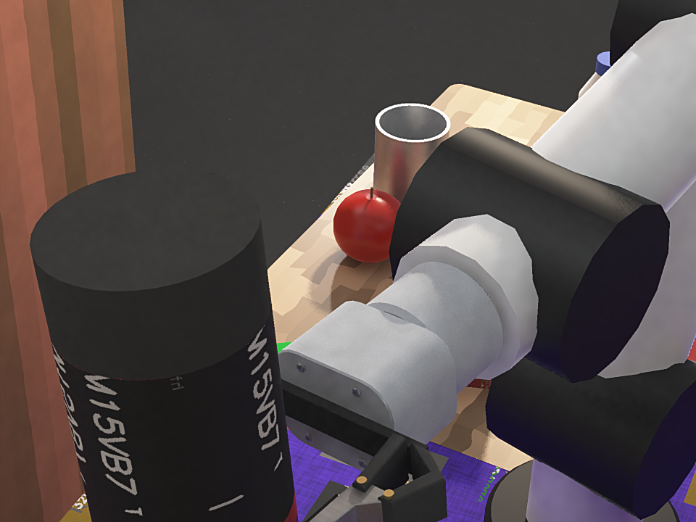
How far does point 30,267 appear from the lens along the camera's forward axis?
1.619 meters

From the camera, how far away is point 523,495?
1043 mm

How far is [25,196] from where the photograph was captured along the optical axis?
157.3cm

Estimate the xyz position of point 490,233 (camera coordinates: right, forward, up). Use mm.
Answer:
(73, 753, 14)

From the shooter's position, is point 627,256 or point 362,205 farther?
point 362,205

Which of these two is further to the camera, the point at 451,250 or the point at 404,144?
the point at 404,144

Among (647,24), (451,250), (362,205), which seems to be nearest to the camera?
(451,250)

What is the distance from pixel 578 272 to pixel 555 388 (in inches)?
8.16

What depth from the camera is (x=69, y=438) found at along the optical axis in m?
1.810

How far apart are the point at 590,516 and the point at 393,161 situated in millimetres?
458

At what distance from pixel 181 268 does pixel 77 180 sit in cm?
116.2

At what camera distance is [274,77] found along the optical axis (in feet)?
10.281

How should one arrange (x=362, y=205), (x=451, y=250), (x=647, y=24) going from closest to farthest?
(x=451, y=250), (x=647, y=24), (x=362, y=205)

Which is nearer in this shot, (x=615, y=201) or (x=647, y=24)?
(x=615, y=201)

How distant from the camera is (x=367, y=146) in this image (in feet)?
9.574

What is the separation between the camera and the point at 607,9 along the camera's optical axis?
3.435m

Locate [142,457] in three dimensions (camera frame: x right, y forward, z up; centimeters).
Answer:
(-7.9, 56.4, -7.5)

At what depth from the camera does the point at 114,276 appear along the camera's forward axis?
20.87 inches

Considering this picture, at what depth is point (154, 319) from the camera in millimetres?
529

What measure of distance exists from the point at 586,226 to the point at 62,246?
0.300m

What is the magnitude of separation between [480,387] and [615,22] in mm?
400

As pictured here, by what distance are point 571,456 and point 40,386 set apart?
930mm

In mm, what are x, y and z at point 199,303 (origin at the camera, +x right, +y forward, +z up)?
(-54, 532, -15)
